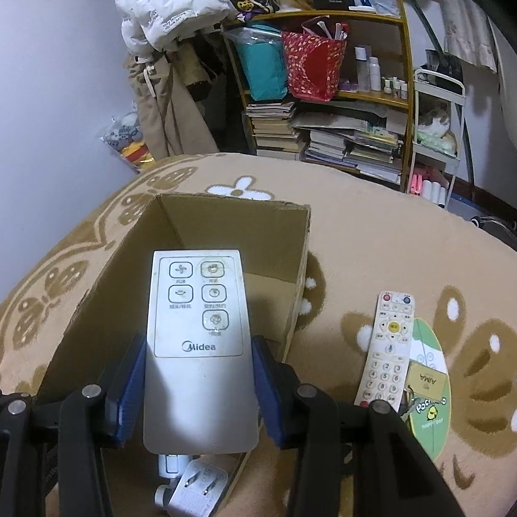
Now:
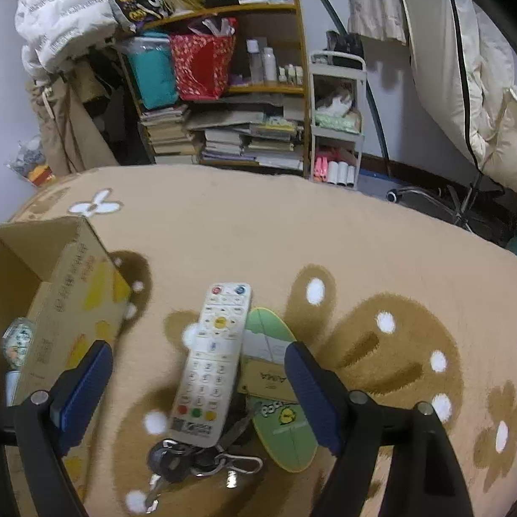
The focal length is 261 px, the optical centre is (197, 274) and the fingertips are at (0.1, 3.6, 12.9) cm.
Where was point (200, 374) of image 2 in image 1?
[380, 372]
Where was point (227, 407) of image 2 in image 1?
[400, 402]
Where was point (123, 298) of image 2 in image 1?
[301, 293]
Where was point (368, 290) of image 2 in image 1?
[486, 314]
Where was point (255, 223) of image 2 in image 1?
[404, 238]
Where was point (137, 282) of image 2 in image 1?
[310, 279]
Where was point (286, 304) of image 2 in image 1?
[434, 317]
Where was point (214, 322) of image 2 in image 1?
[389, 327]
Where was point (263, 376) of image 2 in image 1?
[421, 377]
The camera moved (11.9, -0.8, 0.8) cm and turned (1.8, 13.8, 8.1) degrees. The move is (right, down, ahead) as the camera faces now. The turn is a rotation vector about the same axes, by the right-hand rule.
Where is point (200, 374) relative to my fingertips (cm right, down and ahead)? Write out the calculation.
In image 1: (380, 372)
Lens distortion: too large to triangulate
Depth by eye ~ 19.2 cm
Right of the camera ~ 0.3 cm
Down from the camera ~ 7.7 cm
From the fingertips = (right, down, depth) - fingertips = (0.3, 7.7, 19.2) - (0.1, 3.6, 12.9) = (0.2, 4.1, 6.3) cm
If I closed now, would that point be between the fingertips? no
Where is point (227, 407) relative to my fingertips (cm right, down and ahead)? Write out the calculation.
In image 1: (400, 402)
Lens distortion: too large to triangulate
Depth by eye ~ 17.0 cm
Right of the camera ~ 2.2 cm
Down from the camera ~ 9.6 cm
From the fingertips = (right, down, depth) - fingertips = (2.2, 9.6, 17.0) - (0.1, 3.6, 12.9) = (2.1, 6.0, 4.1) cm
If I closed now, would that point be between the fingertips? no
